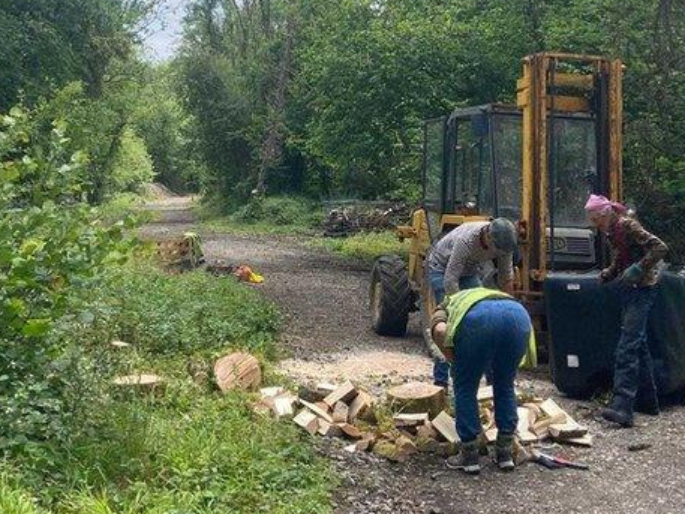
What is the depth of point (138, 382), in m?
6.164
